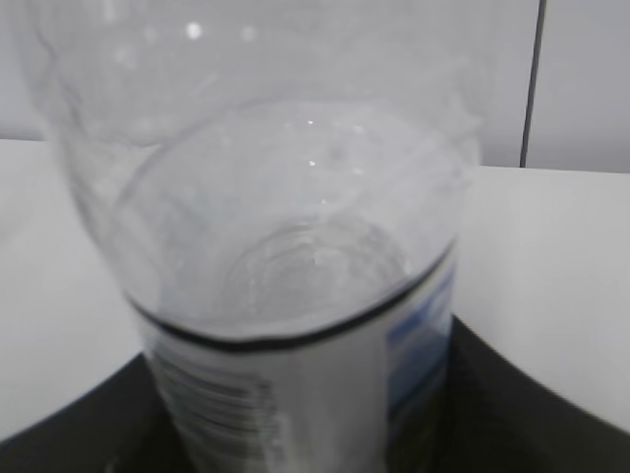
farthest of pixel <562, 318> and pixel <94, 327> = pixel <94, 327>
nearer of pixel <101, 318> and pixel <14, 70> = pixel <101, 318>
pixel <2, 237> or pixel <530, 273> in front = pixel <530, 273>
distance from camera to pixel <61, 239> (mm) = 359
